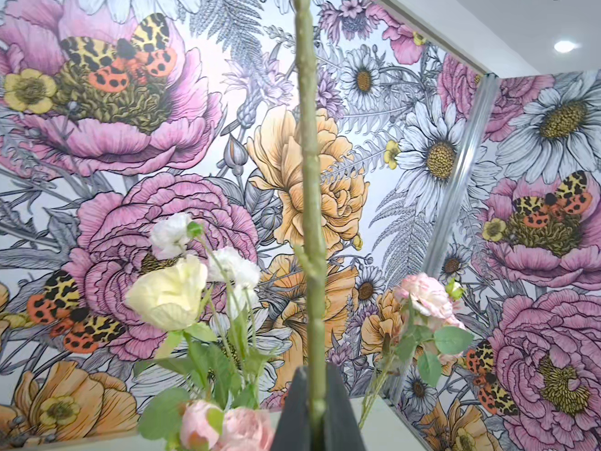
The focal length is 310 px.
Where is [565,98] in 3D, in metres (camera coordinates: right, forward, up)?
(0.628, 0.677, 0.281)

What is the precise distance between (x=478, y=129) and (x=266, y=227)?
666 mm

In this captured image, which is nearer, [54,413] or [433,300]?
[433,300]

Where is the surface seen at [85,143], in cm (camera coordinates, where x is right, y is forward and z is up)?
(-34.6, 51.1, 12.6)

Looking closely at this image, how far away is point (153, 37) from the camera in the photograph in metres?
0.510

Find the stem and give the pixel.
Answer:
(307, 184)

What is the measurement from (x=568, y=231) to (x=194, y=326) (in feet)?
2.560

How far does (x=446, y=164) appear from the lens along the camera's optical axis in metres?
0.869

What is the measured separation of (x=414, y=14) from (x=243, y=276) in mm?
682

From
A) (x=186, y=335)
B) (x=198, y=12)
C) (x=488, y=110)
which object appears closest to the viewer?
(x=186, y=335)

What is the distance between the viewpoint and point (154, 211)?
58.1 cm

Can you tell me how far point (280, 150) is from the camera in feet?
2.142

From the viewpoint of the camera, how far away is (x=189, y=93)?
1.818 feet

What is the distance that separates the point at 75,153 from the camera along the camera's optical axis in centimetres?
50.8

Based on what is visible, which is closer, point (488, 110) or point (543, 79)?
point (543, 79)

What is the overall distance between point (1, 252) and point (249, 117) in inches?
17.56

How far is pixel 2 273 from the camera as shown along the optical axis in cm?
51.1

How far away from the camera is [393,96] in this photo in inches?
29.01
